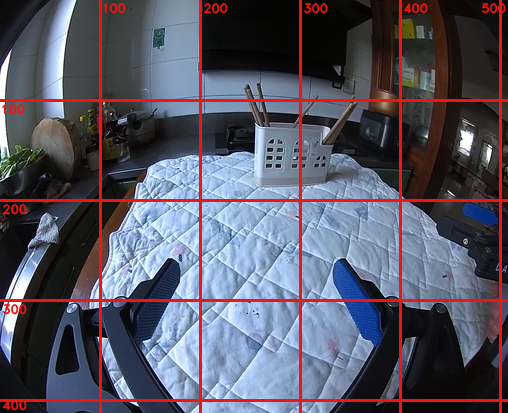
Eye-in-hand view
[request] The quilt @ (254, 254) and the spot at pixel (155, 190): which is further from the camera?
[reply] spot at pixel (155, 190)
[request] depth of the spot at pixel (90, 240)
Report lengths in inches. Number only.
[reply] 17.7
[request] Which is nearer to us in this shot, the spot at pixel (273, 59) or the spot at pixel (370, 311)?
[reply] spot at pixel (370, 311)
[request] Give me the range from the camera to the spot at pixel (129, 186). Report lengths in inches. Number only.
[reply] 25.4
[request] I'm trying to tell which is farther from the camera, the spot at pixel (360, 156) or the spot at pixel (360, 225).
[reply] spot at pixel (360, 156)
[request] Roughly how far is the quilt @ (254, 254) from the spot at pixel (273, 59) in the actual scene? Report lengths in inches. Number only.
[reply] 42.6
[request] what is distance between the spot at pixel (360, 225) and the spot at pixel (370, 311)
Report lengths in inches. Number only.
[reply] 13.0
